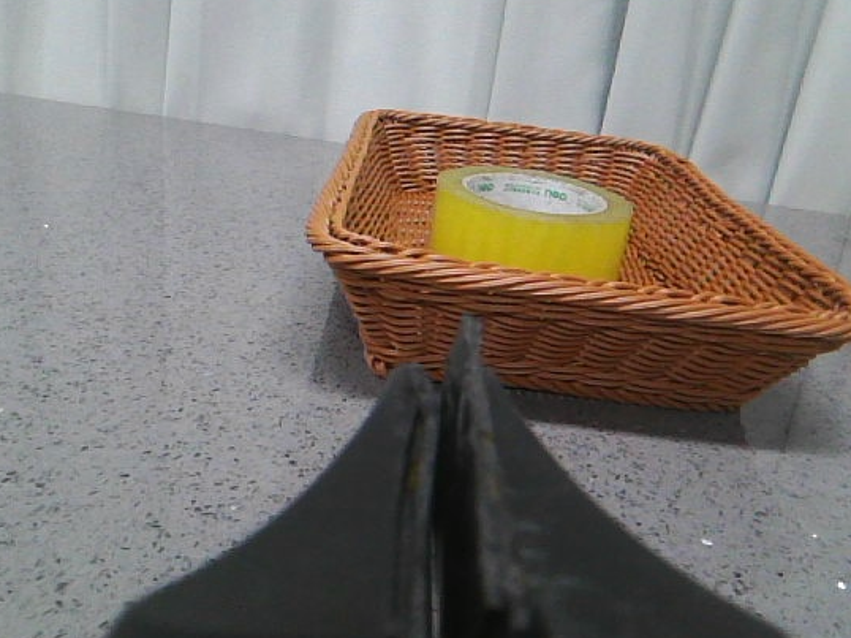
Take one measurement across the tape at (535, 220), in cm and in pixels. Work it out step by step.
True size: about 10.3 cm
Edges: (435, 206), (628, 232)
Apparent size = sqrt((628 - 435)^2 + (232 - 206)^2) = 195 px
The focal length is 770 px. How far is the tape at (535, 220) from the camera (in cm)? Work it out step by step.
Distance = focal length * true size / apparent size = 770 * 10.3 / 195 = 40.7 cm
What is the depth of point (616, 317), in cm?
30.3
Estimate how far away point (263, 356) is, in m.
0.345
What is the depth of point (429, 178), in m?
0.606
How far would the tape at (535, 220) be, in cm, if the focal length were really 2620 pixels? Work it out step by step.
Distance = focal length * true size / apparent size = 2620 * 10.3 / 195 = 138.4 cm
